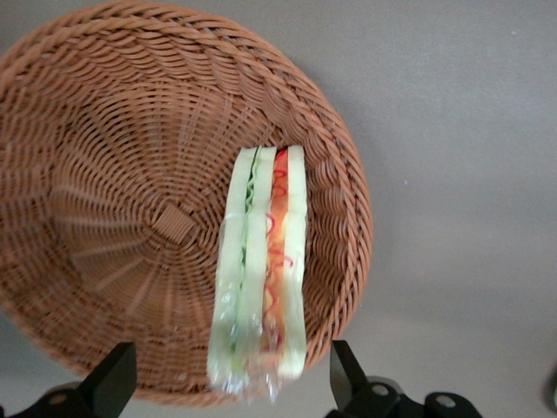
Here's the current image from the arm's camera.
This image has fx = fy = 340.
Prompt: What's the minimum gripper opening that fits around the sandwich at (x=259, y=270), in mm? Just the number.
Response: 50

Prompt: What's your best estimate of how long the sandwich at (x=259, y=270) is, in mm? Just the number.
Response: 151

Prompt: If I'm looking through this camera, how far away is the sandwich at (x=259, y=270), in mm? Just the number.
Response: 192

